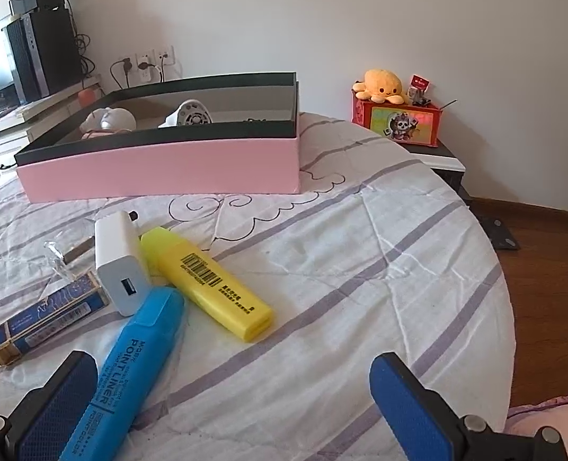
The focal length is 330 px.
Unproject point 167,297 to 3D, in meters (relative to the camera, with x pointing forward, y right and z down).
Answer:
(0.154, -0.058, 0.033)

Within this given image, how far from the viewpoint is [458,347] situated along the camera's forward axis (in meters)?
0.14

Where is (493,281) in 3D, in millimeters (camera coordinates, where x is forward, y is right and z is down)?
(177, 136, 28)

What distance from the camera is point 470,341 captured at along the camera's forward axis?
14.1 cm

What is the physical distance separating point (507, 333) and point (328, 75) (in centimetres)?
130.7

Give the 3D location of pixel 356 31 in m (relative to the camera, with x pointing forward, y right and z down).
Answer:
(1.129, 0.324, -0.807)

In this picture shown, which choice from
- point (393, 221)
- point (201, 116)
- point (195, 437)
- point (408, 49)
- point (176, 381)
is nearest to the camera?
point (195, 437)

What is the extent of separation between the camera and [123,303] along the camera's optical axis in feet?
0.52

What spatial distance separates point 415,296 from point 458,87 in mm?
1462

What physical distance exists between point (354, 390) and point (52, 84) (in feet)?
4.48

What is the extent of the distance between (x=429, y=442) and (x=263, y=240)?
159 mm

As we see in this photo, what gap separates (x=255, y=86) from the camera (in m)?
0.42

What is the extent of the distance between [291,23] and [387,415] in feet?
4.46

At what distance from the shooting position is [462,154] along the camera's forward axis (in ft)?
4.65

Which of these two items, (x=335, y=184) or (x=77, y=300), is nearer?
(x=77, y=300)

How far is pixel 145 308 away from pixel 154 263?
3.7 cm

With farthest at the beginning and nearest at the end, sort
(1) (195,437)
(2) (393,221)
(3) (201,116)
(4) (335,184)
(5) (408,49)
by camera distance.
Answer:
(5) (408,49) → (3) (201,116) → (4) (335,184) → (2) (393,221) → (1) (195,437)

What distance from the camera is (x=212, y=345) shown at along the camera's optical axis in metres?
0.14

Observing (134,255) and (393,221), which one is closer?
(134,255)

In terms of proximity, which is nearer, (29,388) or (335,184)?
(29,388)

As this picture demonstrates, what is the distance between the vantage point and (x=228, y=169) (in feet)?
0.81

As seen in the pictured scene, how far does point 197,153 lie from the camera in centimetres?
24.2

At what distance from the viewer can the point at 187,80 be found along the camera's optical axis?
421mm
